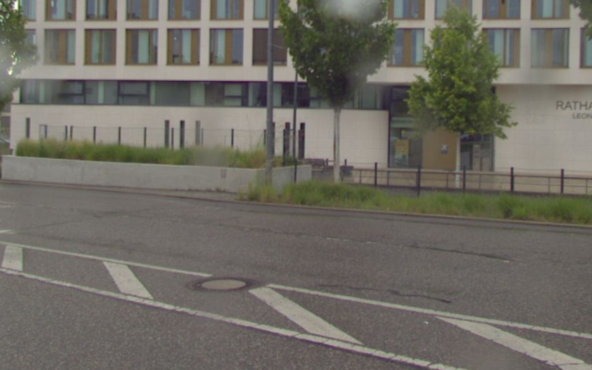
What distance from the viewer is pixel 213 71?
5058cm

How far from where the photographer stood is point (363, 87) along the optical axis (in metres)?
16.6

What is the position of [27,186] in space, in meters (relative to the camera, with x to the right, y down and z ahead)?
(-8.11, 0.04, 20.98)

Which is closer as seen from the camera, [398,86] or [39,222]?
[39,222]

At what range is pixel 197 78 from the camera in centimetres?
5077

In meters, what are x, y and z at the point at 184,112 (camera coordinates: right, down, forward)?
(-8.26, -5.18, 51.34)

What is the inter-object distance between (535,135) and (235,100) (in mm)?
21705

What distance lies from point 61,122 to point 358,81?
1605 inches

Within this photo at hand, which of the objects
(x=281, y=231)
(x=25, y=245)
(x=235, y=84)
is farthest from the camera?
(x=235, y=84)

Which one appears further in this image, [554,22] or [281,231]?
[554,22]

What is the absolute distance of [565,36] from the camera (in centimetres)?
4753

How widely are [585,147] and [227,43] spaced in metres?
26.2

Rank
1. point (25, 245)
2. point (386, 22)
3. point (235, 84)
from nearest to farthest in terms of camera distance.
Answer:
point (25, 245), point (386, 22), point (235, 84)

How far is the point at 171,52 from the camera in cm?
5114

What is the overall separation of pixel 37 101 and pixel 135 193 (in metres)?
38.1

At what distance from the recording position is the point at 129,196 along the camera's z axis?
17832mm

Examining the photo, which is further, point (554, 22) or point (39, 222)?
point (554, 22)

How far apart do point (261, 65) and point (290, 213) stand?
3695 cm

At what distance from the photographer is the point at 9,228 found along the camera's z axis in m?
11.8

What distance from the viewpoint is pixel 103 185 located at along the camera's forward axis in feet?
64.8

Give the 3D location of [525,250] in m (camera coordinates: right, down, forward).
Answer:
(3.07, 0.83, 9.48)

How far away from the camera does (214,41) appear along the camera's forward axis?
166ft

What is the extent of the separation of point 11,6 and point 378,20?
1430cm
